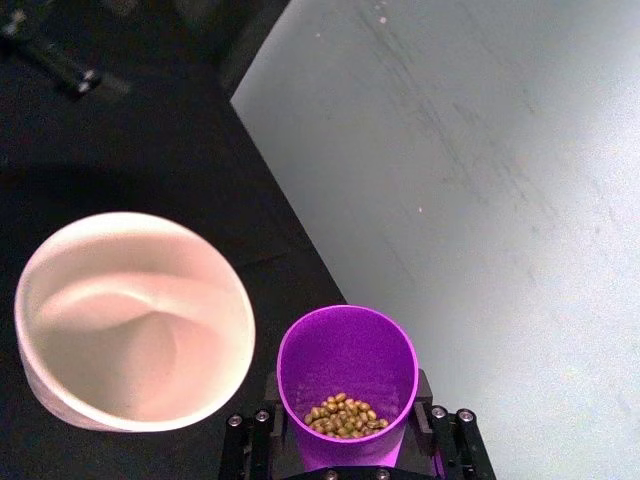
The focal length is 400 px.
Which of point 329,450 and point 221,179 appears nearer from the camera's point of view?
point 329,450

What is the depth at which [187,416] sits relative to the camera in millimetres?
206

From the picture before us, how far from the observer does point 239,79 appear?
2.667 feet

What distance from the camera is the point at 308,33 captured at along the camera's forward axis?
2.629 ft

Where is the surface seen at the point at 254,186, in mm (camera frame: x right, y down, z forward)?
(-79, -66, 482)

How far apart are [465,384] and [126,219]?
0.675 m

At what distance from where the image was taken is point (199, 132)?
46.8 cm

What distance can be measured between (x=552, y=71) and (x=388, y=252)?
0.395 meters

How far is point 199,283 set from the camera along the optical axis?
0.285m

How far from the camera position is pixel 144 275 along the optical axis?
28.2cm

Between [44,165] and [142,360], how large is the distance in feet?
0.586

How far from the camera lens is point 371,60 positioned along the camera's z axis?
0.733 metres

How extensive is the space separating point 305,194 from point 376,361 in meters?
0.714

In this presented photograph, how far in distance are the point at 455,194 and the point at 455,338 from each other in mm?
262

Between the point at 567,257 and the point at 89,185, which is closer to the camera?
the point at 89,185

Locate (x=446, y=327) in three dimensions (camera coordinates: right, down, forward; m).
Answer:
(0.235, 0.160, 0.724)

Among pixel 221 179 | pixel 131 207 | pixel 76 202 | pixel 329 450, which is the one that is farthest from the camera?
pixel 221 179

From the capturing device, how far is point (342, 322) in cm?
16.2

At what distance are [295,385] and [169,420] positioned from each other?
3.35 inches

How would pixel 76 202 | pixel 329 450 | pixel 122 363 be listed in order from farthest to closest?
pixel 76 202
pixel 122 363
pixel 329 450

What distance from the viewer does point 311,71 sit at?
808 mm

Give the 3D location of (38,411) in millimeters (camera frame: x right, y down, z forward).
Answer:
(-164, 100, 228)

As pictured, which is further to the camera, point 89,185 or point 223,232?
point 223,232
